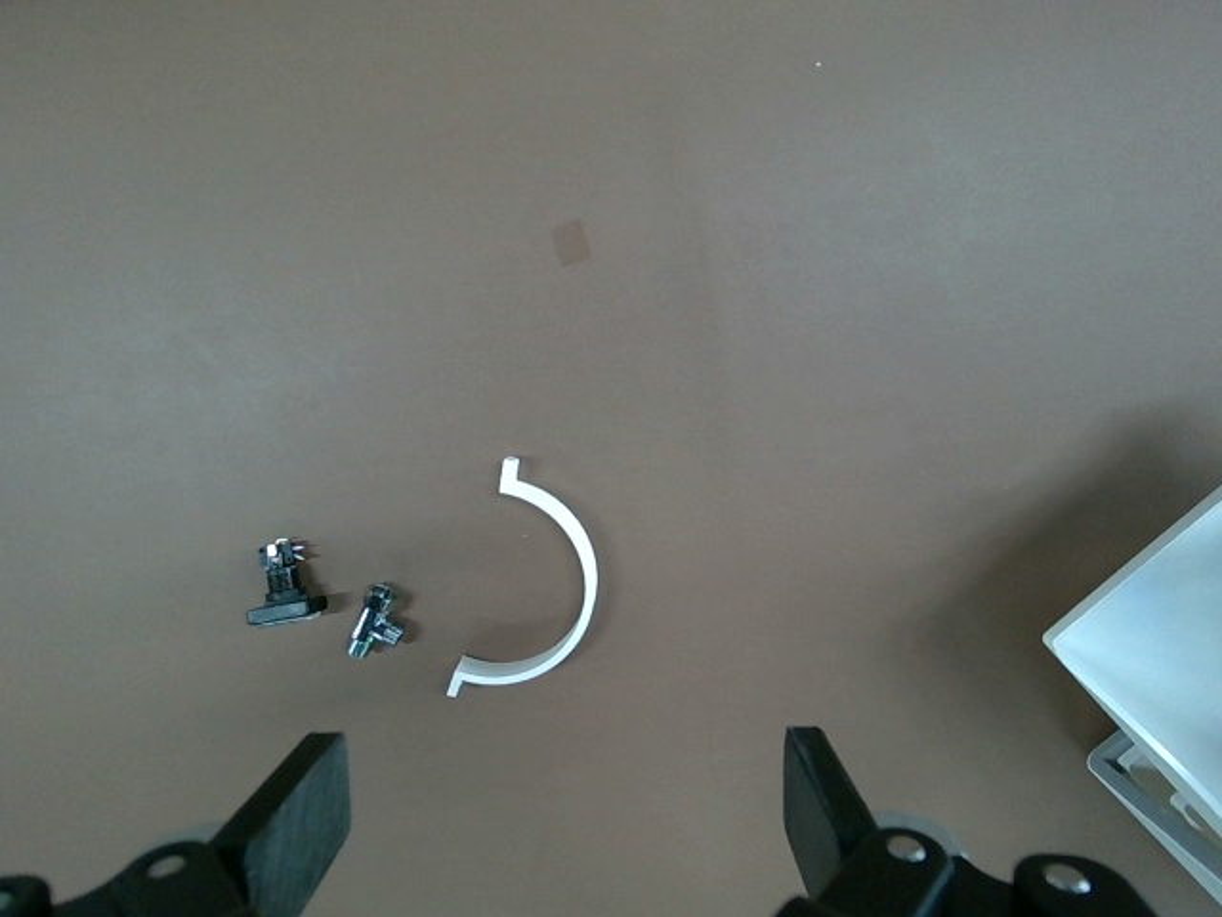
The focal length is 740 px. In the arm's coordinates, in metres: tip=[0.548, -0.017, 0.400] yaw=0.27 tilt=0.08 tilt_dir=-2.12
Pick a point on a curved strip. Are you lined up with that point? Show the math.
Curved strip: at (472, 669)
Where the gripper would land: (635, 471)
Offset right in the picture ≈ -0.131 m
Offset up in the picture ≈ -0.156 m
Picture right, in the arm's axes = (cos(yaw), sin(yaw)) = (cos(0.27), sin(0.27)) = (0.964, 0.267)
Picture up, in the arm's axes = (-sin(yaw), cos(yaw)) = (-0.267, 0.964)
Move = offset right · picture right + offset up · picture up = -0.131 · (0.964, 0.267) + (-0.156) · (-0.267, 0.964) = (-0.085, -0.185) m
New position = tip + move = (0.548, -0.017) + (-0.085, -0.185) = (0.463, -0.202) m
Length of the move = √((-0.085)² + (-0.185)²) = 0.204 m
Lined up (within 0.02 m)? 0.204 ≥ 0.02, so no
